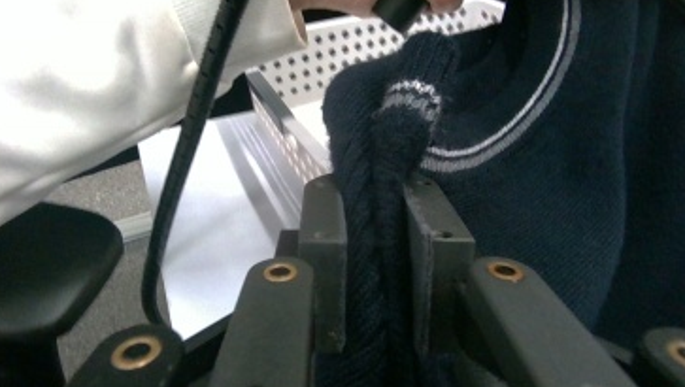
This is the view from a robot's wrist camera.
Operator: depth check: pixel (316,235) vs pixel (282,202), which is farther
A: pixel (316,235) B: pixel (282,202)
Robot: B: pixel (282,202)
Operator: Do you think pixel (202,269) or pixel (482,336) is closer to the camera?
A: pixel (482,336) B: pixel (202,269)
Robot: A: pixel (482,336)
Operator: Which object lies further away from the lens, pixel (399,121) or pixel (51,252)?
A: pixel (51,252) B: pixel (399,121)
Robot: A: pixel (51,252)
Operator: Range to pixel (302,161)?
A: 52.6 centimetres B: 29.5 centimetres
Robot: B: 29.5 centimetres
